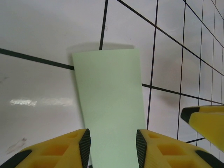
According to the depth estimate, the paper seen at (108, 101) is 6 inches from the camera.
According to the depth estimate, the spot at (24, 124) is 4 inches from the camera.
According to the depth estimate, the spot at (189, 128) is 12 inches from the camera.
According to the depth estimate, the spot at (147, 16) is 8 inches from the camera.
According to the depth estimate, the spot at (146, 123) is 8 inches from the camera.
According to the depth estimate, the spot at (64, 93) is 5 inches from the camera.
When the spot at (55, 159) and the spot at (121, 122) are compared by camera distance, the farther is the spot at (121, 122).
